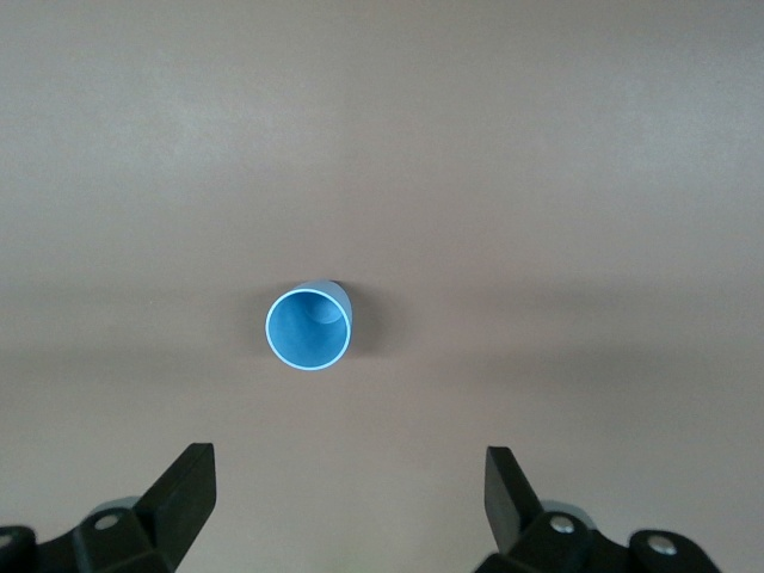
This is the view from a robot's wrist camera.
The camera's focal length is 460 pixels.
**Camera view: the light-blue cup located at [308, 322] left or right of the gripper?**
left

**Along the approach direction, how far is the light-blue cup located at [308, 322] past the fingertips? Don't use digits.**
fourteen inches

